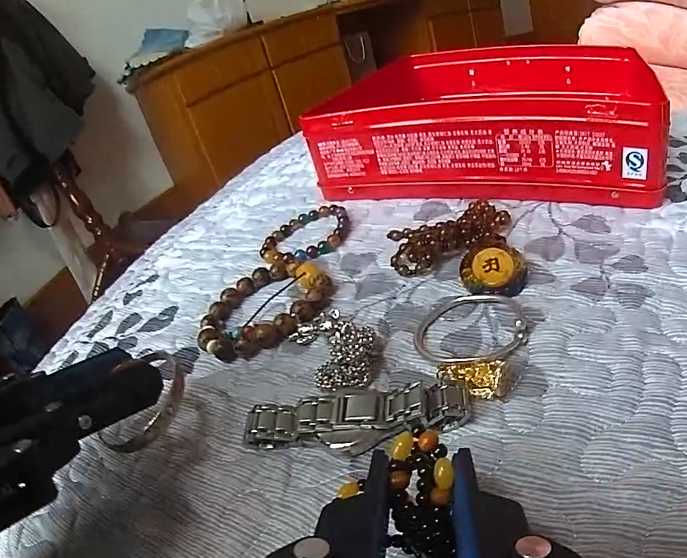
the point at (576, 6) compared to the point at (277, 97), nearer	The point at (277, 97)
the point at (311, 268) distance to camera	25.6 centimetres
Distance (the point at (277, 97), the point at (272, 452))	175.2 centimetres
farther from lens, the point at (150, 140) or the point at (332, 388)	The point at (150, 140)
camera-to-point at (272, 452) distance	17.1 centimetres
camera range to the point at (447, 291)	21.9 centimetres
